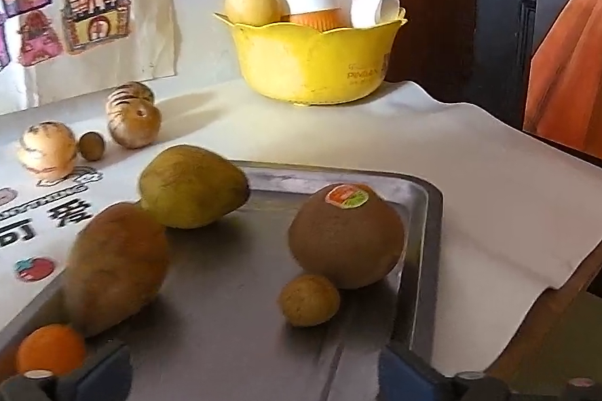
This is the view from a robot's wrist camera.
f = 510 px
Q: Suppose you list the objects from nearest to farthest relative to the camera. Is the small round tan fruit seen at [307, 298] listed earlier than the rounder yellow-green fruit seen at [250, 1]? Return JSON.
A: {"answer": "yes"}
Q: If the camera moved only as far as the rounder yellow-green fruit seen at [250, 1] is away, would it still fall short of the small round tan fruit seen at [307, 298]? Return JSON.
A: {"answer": "no"}
